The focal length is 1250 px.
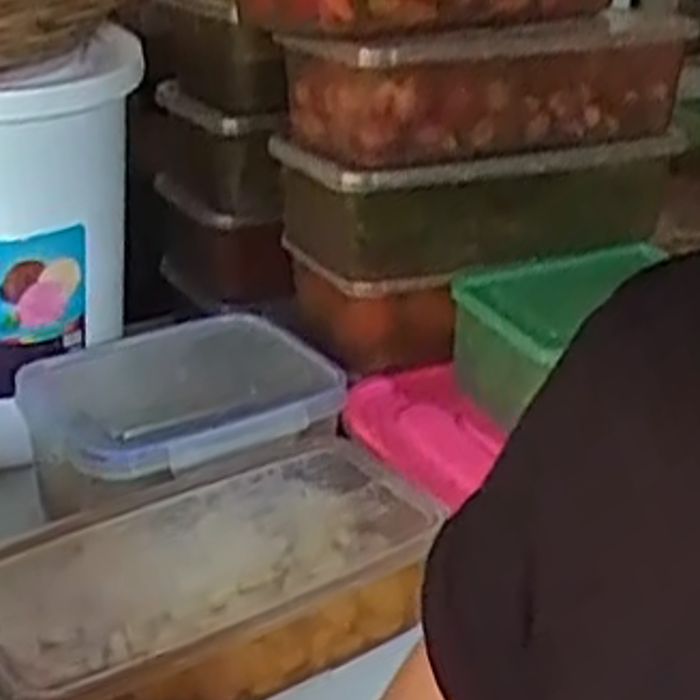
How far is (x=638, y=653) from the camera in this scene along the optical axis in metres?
0.490

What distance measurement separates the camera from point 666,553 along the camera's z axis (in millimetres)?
495

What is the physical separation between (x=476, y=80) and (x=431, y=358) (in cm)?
18.5

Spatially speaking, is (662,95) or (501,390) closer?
(501,390)

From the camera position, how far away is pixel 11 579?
616mm

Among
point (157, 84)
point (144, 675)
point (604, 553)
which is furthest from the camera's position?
point (157, 84)

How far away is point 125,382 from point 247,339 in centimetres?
8.8

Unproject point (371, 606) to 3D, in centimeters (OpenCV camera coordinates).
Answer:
(1.1, 13.3, 64.2)

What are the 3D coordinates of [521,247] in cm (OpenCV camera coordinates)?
(10.8, -6.5, 80.1)

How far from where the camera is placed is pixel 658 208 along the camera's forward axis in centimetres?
83.5

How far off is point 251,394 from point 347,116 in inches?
6.68

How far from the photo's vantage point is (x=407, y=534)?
653 millimetres

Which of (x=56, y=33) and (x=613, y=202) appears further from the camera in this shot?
(x=613, y=202)

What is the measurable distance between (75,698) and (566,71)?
0.460m

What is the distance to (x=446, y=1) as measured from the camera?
0.732 m

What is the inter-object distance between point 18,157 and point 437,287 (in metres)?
0.264

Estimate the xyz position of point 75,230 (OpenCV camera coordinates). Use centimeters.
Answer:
(-16.8, -7.3, 76.7)

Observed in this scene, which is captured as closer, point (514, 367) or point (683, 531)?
point (683, 531)

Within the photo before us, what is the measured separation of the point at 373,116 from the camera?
0.711m

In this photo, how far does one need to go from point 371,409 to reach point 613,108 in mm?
238

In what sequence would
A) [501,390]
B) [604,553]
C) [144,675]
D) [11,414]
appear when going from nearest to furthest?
[604,553] < [144,675] < [501,390] < [11,414]

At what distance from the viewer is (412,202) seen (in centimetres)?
73.3

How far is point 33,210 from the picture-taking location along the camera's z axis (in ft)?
2.477
